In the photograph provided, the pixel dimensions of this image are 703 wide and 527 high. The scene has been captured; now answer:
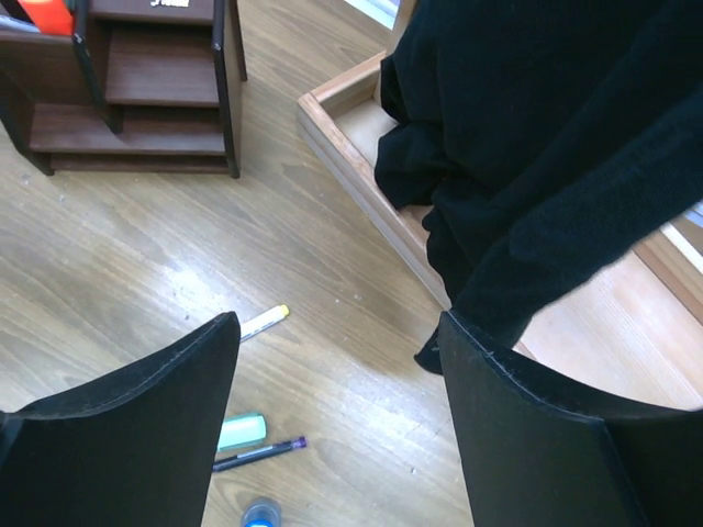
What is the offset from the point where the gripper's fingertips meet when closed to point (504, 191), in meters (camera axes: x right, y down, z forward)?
(0.085, -0.059, 0.077)

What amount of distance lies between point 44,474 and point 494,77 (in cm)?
22.0

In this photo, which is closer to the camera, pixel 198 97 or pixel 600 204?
pixel 600 204

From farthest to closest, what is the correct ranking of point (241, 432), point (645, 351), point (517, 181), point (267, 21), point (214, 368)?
point (267, 21)
point (645, 351)
point (241, 432)
point (517, 181)
point (214, 368)

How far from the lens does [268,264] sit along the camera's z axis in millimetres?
424

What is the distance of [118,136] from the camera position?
0.392m

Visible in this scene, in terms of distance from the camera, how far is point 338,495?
1.225ft

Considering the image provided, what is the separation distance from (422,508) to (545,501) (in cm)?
35.9

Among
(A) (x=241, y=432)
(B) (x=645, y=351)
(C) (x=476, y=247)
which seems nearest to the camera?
(C) (x=476, y=247)

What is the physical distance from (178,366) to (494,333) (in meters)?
0.163

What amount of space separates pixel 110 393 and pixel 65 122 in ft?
1.326

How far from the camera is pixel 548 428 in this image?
6.6 cm

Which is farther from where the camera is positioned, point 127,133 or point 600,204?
point 127,133

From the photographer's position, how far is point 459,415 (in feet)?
0.404

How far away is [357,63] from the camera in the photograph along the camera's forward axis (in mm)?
512

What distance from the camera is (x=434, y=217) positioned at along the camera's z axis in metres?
0.307

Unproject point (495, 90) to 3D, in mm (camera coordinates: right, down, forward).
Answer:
(69, -86, 210)

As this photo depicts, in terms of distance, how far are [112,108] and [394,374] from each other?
0.349m

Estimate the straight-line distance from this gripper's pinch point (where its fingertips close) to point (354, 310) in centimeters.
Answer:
27.5

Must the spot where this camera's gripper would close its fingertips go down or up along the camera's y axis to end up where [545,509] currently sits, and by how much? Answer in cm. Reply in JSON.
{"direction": "down", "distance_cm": 2.1}

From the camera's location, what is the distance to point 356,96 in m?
0.463

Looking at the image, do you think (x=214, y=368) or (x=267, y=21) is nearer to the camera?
(x=214, y=368)

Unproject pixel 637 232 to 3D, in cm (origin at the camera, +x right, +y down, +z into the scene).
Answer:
(8.9, -1.1, 13.4)

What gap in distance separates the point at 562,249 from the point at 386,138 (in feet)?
0.788

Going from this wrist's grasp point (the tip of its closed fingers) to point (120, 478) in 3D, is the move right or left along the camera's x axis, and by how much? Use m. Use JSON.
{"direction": "left", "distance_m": 0.036}

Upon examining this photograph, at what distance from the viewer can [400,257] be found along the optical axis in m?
0.446

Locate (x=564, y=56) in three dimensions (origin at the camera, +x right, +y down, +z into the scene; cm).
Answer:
(8.9, -8.9, 18.1)
